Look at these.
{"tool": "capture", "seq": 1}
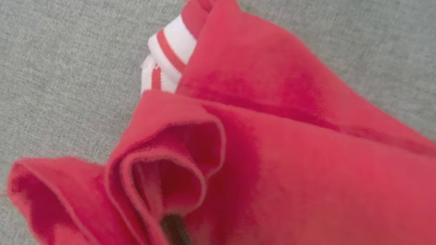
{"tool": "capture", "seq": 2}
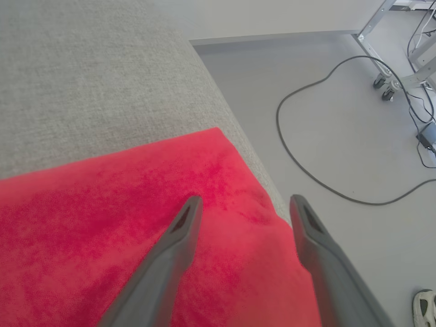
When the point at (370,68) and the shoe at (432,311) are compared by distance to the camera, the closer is the shoe at (432,311).
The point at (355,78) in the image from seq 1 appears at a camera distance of 141 mm.
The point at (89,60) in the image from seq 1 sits 146 mm from the camera.
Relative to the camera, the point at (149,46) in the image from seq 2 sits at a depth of 221 mm.
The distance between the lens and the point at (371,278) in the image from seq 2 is 424 mm.
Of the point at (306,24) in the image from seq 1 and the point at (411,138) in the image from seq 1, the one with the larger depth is the point at (306,24) in the image from seq 1.
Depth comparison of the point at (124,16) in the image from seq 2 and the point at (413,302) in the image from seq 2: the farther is the point at (413,302) in the image from seq 2.
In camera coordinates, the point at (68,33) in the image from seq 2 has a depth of 206 mm.
